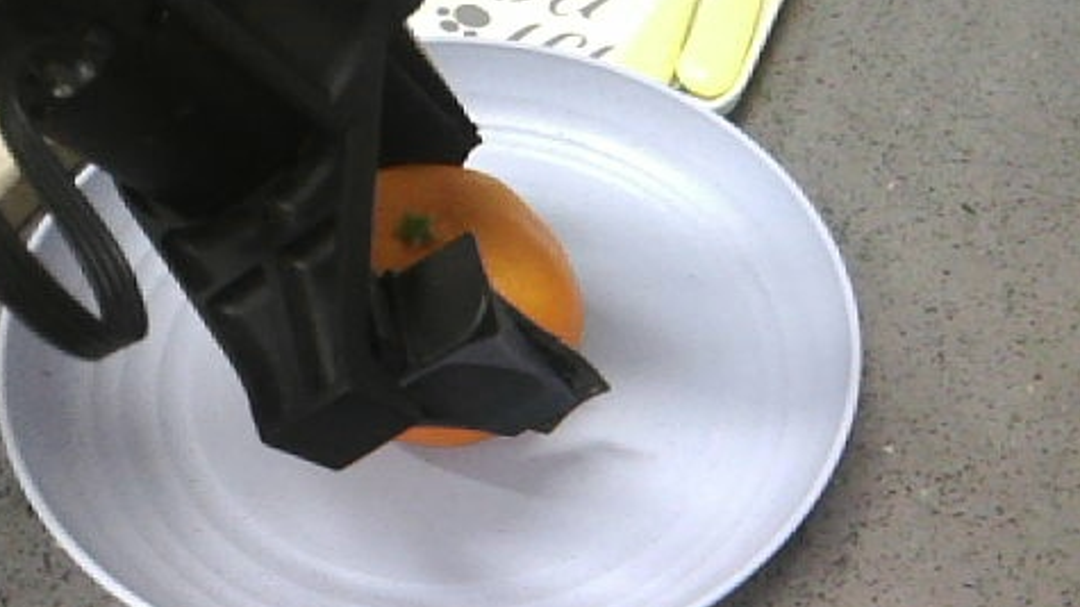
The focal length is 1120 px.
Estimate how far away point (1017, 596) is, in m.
0.306
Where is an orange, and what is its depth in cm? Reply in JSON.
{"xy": [426, 205], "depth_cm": 27.8}
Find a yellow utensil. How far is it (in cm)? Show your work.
Position in the image: (730, 17)
Edge pixels: (701, 7), (756, 29)
Apparent span = √((756 − 701)² + (29 − 7)²) = 59 px
True span ≈ 2.4 cm
Depth = focal length × true span ÷ apparent span = 1120 × 2.4 ÷ 59 = 45.6 cm
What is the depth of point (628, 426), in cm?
32.3
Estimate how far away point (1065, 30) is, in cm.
45.5
